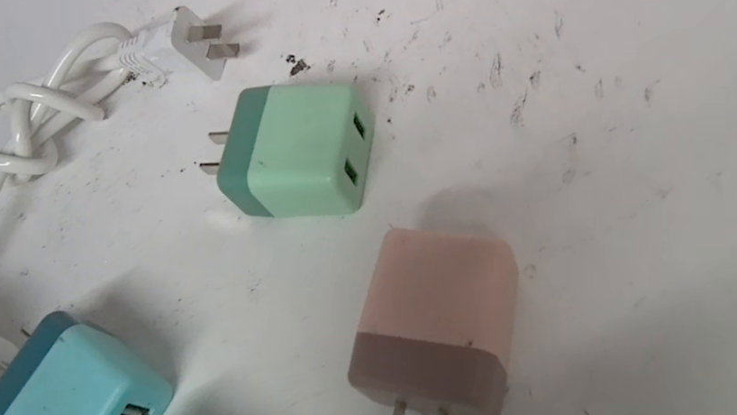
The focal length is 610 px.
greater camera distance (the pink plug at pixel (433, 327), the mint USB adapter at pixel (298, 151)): mint USB adapter
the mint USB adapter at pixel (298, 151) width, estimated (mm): 52
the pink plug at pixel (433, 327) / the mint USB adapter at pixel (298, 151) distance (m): 0.08
